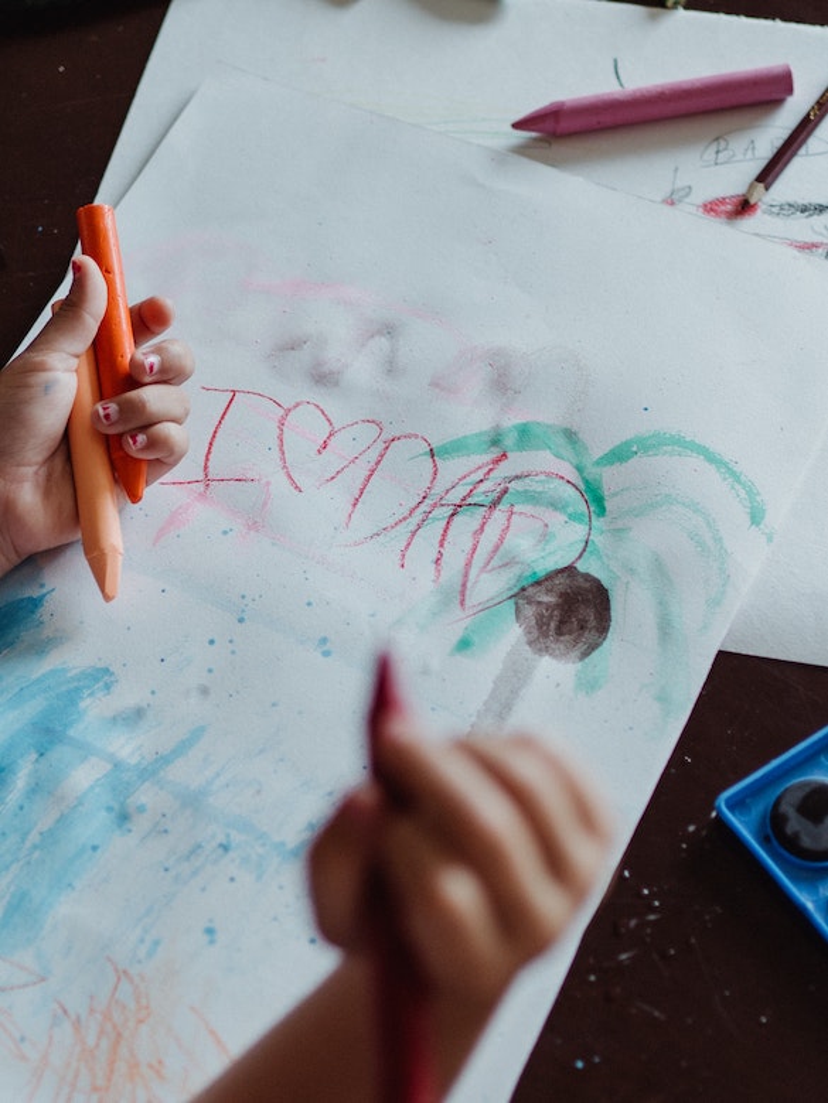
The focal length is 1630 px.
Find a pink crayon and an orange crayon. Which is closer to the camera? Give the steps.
Pink crayon: at (660, 102), depth ≈ 59.9 cm
Orange crayon: at (95, 481), depth ≈ 52.1 cm
Compare the depths: 52.1 < 59.9
Answer: orange crayon
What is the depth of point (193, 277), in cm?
58.0
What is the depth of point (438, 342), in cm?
56.0
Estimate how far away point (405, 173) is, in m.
0.592
